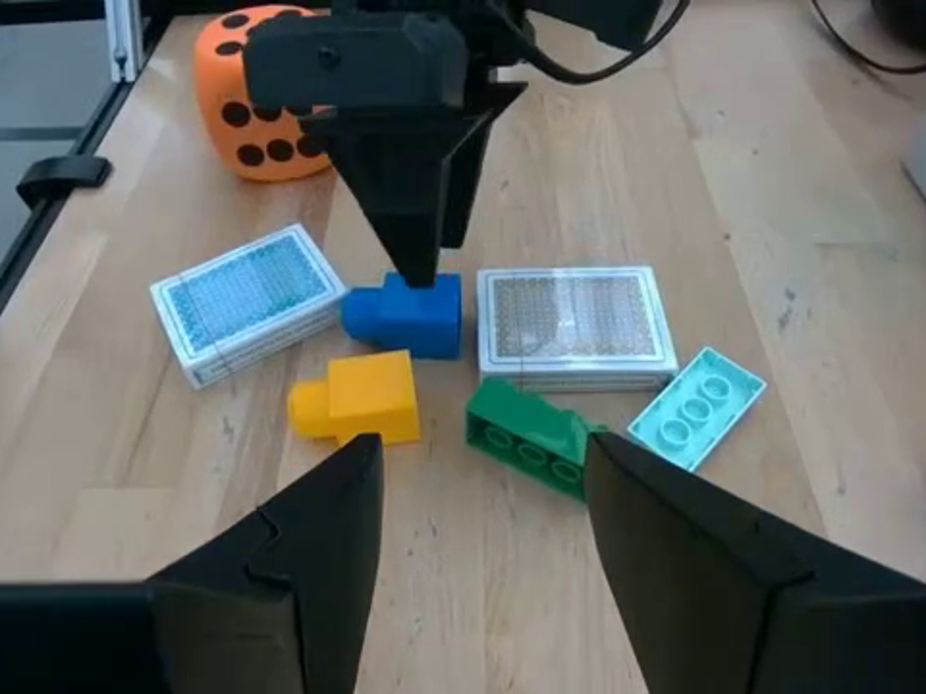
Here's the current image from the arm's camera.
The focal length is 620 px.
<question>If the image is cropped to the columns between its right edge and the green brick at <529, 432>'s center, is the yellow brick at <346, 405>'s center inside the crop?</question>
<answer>no</answer>
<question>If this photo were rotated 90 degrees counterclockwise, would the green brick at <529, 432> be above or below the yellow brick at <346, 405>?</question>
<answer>above</answer>
